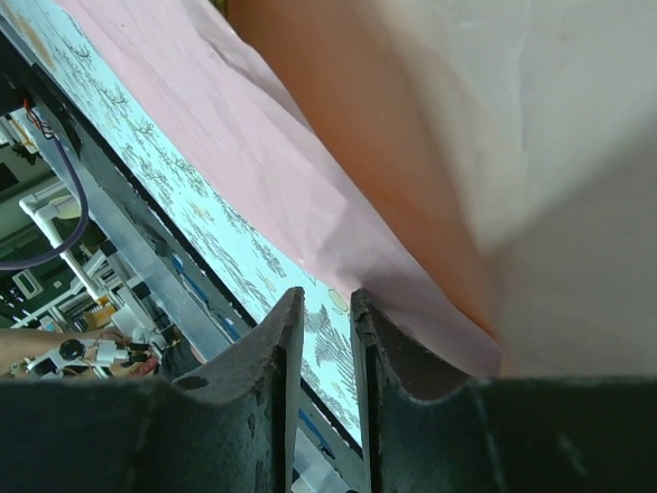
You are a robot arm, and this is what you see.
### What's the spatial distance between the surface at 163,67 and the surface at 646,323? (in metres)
0.159 m.

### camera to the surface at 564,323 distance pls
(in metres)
0.085 m.

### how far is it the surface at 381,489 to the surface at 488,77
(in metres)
0.072 m.

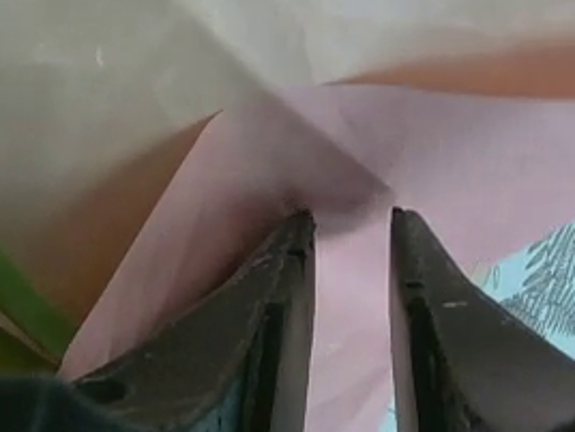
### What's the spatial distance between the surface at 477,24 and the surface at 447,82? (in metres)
0.016 m.

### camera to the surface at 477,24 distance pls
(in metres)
0.177 m.

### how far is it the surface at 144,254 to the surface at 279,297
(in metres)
0.032 m.

